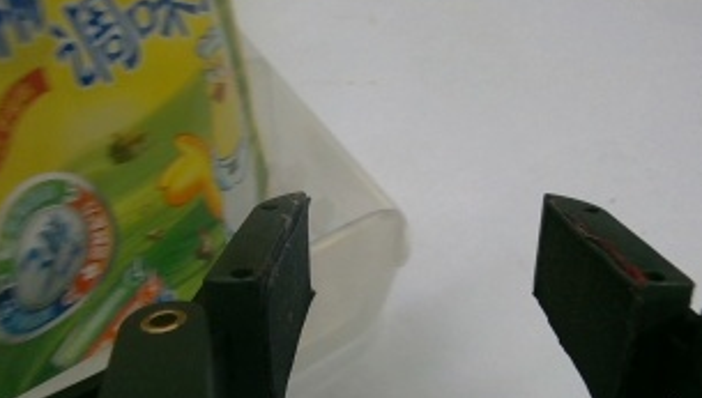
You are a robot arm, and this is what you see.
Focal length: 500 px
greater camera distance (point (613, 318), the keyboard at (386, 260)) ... not in this picture
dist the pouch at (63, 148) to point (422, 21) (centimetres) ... 28
